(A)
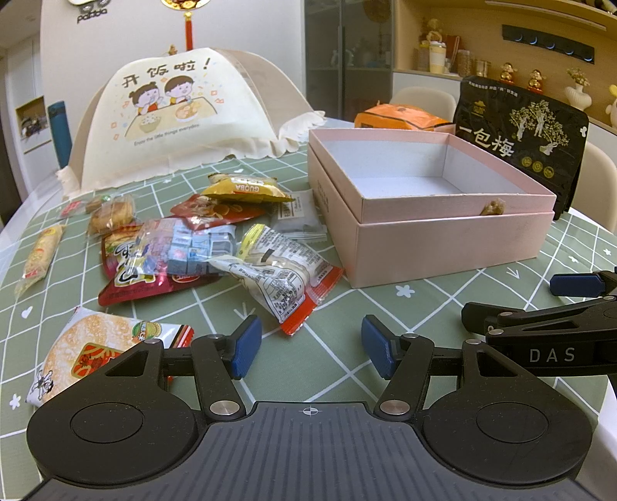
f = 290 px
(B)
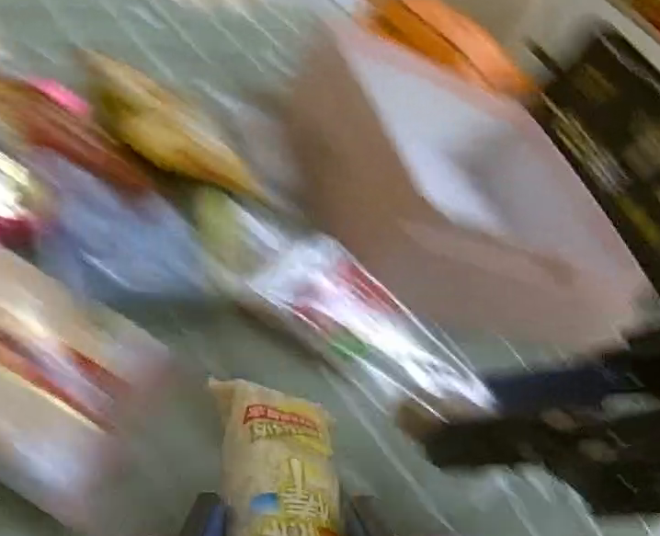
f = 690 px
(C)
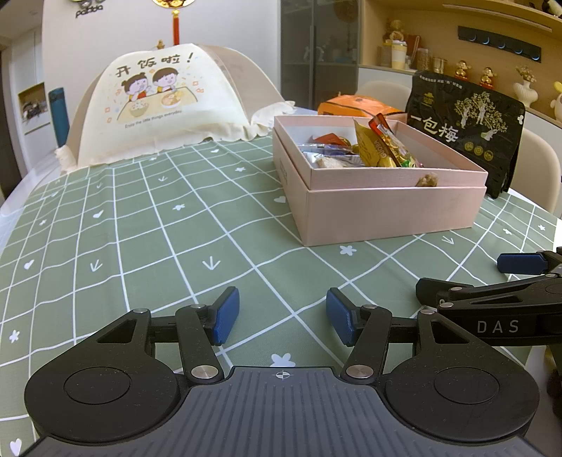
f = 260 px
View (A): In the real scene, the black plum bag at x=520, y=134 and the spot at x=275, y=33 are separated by 76 in, point to point.
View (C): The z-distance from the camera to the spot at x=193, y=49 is 18 in.
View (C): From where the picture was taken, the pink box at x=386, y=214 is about 8 in away.
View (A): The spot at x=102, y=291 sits 7 in from the camera.
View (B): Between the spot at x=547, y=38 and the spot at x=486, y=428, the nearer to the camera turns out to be the spot at x=486, y=428.
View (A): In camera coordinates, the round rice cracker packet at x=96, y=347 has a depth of 5 in.
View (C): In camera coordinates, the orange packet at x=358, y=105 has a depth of 17 in.
